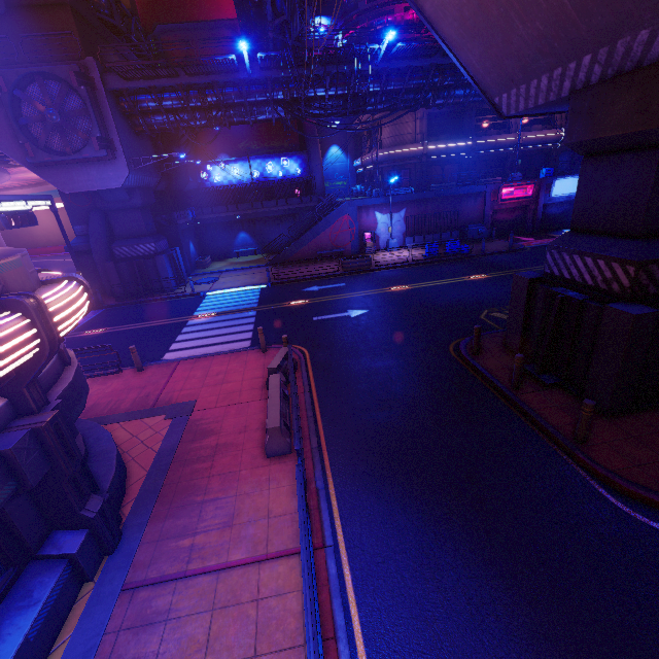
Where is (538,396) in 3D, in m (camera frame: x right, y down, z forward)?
(5.74, 1.86, 9.08)

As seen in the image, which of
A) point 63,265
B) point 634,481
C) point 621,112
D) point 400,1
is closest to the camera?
point 634,481

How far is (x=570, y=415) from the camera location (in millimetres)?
8289

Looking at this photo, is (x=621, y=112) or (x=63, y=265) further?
(x=63, y=265)

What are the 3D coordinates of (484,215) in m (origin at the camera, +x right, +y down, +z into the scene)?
(14.43, -10.60, 30.69)

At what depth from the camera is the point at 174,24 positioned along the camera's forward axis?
3291cm

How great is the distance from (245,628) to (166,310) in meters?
19.3

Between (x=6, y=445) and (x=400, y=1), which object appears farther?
(x=400, y=1)

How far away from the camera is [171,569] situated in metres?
5.80

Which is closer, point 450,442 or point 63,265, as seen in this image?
point 450,442

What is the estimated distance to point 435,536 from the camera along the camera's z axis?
604 centimetres

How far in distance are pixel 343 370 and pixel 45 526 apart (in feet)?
27.7

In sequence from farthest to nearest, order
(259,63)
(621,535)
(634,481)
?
1. (259,63)
2. (634,481)
3. (621,535)

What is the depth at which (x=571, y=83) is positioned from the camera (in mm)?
8117

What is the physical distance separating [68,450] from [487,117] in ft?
137

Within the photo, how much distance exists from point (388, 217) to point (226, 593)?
95.8 feet

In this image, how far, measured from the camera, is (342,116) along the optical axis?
2211cm

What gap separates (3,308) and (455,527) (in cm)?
815

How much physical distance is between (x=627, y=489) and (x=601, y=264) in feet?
16.9

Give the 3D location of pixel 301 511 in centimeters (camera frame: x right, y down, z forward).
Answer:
(-44, 284, 515)

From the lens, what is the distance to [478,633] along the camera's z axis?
4715 mm

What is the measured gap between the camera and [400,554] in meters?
5.82

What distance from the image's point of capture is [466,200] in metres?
30.2
